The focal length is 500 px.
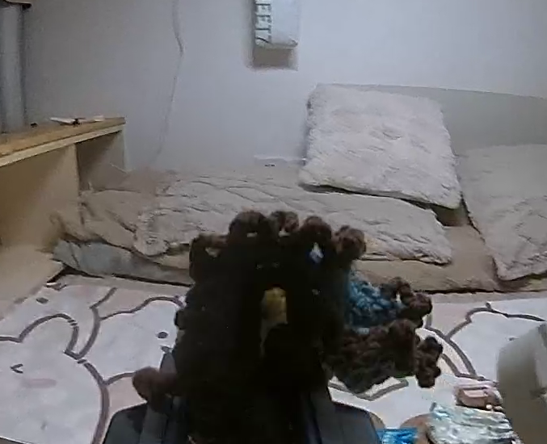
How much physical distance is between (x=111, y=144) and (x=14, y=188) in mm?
372

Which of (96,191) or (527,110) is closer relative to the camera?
(96,191)

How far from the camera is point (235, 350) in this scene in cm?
9.8

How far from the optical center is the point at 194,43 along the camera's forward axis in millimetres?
1328

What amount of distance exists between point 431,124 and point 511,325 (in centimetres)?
57.4

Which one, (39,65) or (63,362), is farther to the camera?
(39,65)

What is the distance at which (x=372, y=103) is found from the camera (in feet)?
3.998

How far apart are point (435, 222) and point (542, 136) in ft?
1.883

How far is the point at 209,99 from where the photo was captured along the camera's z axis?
1371 mm

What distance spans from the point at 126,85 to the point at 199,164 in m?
0.320

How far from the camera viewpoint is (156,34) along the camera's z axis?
1324 millimetres

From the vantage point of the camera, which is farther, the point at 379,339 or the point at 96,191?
the point at 96,191

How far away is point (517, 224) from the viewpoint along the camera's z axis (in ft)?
3.375

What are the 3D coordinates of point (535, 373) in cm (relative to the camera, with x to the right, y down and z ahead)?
(8.7, 4.9, 14.2)

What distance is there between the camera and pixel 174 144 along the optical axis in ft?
4.629

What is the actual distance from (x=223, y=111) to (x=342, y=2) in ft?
1.501

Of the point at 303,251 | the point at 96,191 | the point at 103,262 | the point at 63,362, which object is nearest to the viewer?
the point at 303,251

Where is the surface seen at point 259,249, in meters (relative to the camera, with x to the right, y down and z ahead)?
(-0.003, 0.006, 0.101)

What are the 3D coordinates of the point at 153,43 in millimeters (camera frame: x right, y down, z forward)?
(-338, -517, 1332)

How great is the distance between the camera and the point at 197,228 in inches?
39.05

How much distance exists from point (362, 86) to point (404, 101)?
147 mm

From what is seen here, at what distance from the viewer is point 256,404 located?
0.319ft

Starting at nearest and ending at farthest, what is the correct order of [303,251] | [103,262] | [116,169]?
[303,251]
[103,262]
[116,169]
